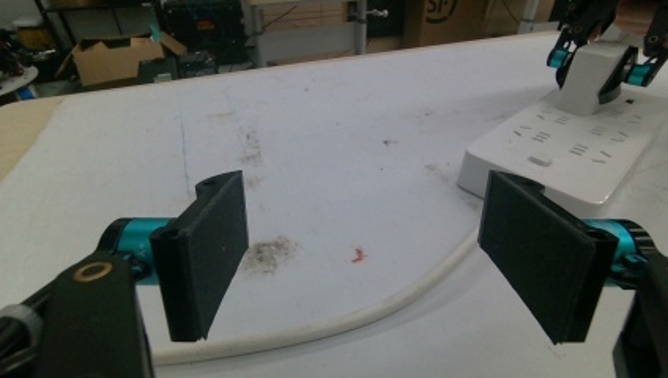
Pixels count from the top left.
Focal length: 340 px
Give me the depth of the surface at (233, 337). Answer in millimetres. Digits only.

159

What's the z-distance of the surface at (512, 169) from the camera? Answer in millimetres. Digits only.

215

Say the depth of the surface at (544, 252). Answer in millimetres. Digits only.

79

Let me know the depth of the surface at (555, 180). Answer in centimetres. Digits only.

20.6

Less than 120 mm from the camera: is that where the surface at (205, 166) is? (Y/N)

N

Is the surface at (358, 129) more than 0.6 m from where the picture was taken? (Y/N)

N

